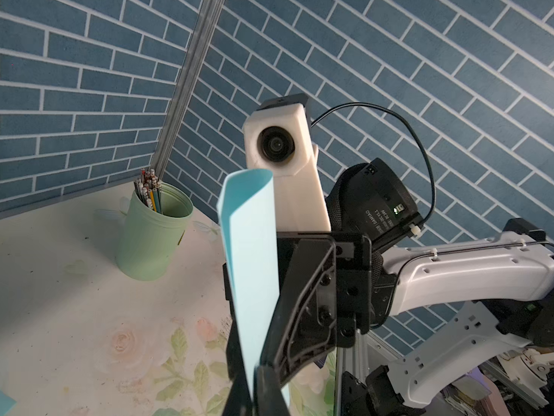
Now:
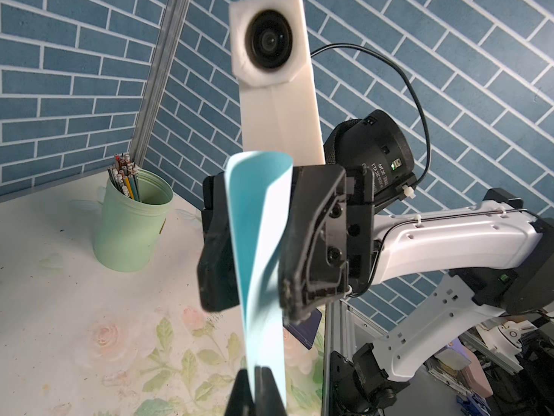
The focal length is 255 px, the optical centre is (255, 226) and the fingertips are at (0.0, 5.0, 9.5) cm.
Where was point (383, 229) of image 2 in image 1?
[398, 263]
